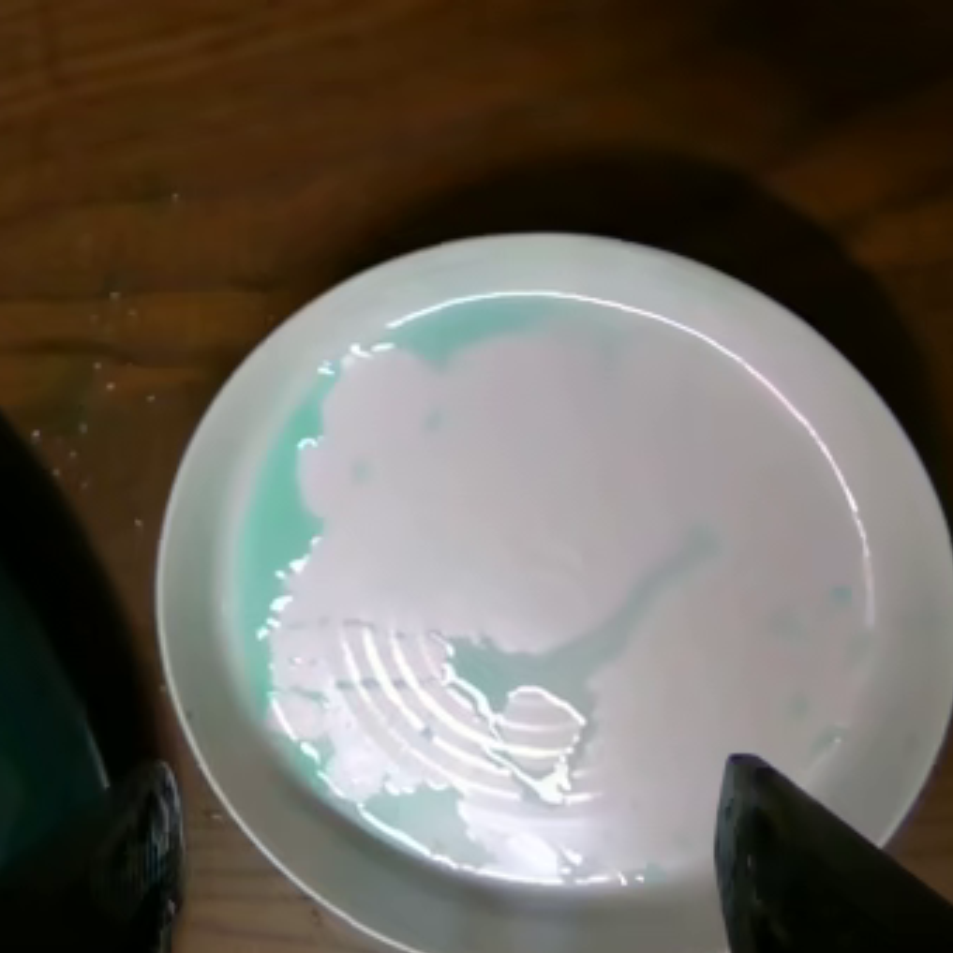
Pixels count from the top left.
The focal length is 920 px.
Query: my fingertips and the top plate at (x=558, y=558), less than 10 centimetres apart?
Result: No.
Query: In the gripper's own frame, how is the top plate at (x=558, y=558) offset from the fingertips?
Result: Right by 3.0 centimetres, down by 3.6 centimetres and forward by 13.0 centimetres.
